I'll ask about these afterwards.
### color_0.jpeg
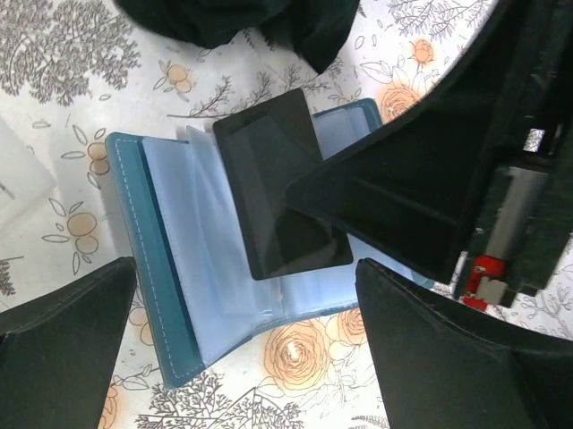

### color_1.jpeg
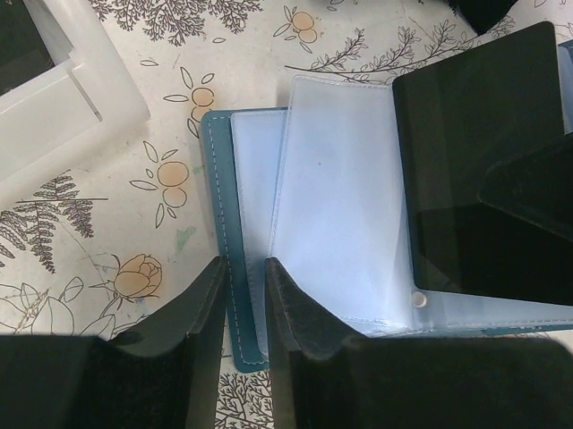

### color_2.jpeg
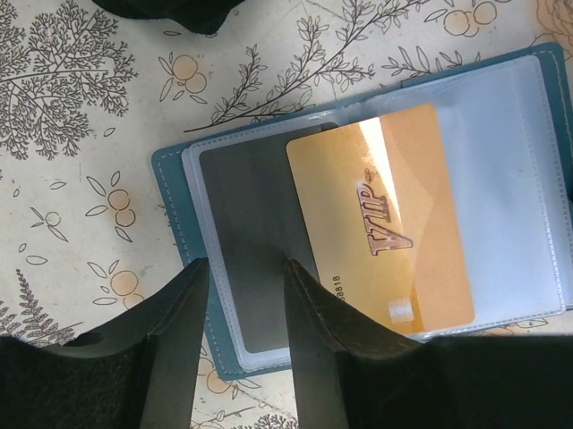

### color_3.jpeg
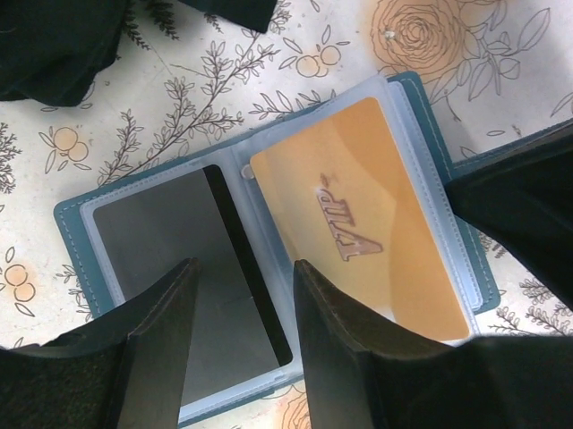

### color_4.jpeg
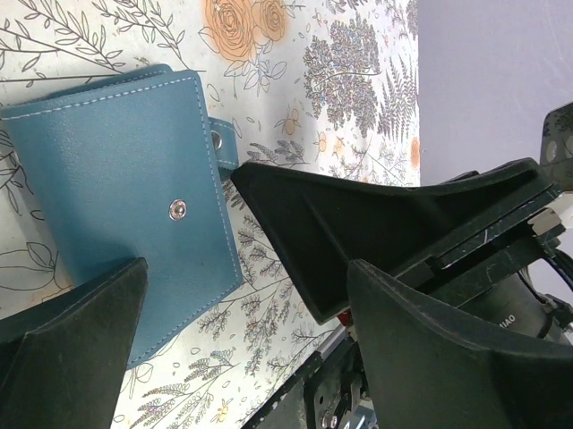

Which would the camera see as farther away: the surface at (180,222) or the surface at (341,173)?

surface at (341,173)

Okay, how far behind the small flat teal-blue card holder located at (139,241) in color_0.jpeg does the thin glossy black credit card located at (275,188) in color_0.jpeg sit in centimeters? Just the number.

4.3

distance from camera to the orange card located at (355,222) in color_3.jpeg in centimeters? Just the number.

14.1

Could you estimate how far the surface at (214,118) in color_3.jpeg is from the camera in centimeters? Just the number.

15.8

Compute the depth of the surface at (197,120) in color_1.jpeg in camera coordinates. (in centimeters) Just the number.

16.2

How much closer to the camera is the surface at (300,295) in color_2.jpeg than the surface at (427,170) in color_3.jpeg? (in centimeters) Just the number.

4.3

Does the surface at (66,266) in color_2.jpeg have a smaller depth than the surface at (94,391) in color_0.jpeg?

no

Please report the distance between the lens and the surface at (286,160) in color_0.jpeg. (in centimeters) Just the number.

18.3

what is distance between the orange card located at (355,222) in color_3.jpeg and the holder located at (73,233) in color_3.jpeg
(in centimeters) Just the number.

11.0

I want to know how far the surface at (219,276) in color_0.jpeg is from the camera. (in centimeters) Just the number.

18.1

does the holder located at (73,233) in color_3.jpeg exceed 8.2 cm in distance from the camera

yes

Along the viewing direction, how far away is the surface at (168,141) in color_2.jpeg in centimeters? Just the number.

15.5

